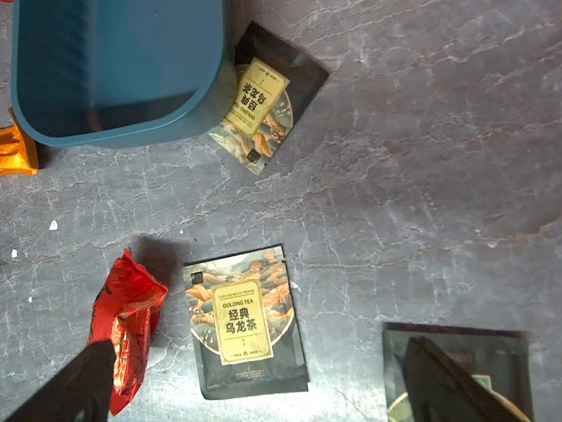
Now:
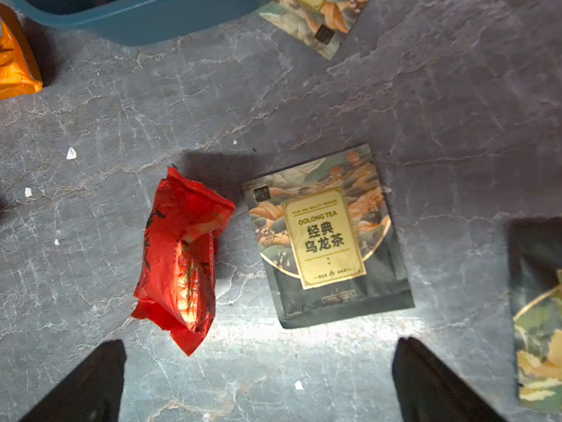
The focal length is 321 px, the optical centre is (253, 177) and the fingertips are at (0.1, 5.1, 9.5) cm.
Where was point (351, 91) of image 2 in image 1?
[272, 202]
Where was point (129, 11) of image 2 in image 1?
[107, 139]
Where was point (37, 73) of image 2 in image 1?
[35, 162]
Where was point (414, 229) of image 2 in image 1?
[314, 322]
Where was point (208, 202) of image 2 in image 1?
[149, 283]
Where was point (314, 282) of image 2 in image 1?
[230, 359]
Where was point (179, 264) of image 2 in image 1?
[115, 335]
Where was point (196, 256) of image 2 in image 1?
[131, 329]
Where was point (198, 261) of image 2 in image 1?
[132, 333]
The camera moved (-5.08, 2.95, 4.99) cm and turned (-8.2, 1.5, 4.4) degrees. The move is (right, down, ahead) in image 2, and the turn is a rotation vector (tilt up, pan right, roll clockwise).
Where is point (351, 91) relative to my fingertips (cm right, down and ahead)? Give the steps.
In image 1: (272, 202)
Lens distortion: small
Corrected for the turn = (272, 202) rotated by (8.2, -1.5, -4.4) degrees = (264, 155)
Parallax in x = 264 - 351 = -87 px
Pixels from centre = 264 - 253 = 11 px
Depth = (focal length * move right - pixels from centre * move ahead) / parallax = (321 * (-5.08) - 11 * 4.99) / (-87) = (-1630.68 - 54.89) / (-87) = -1685.57 / (-87) = 19.4 cm
Right of the camera ≈ 5.9 cm
Down from the camera ≈ -4.8 cm
From the fingertips = (right, down, depth) - fingertips = (5.9, -4.8, 19.4) - (0.1, 5.1, 9.5) = (5.8, -9.9, 9.9) cm
Would closing now pinch that exact spot? no
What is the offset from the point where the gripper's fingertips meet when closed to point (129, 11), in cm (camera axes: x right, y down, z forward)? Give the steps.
In image 1: (107, 139)
Lens distortion: small, but non-square pixels can throw off triangulation
Depth by eye ≈ 15.1 cm
Right of the camera ≈ -5.9 cm
Down from the camera ≈ -7.3 cm
From the fingertips = (right, down, depth) - fingertips = (-5.9, -7.3, 15.1) - (0.1, 5.1, 9.5) = (-6.0, -12.4, 5.6) cm
Would closing now pinch that exact spot? no
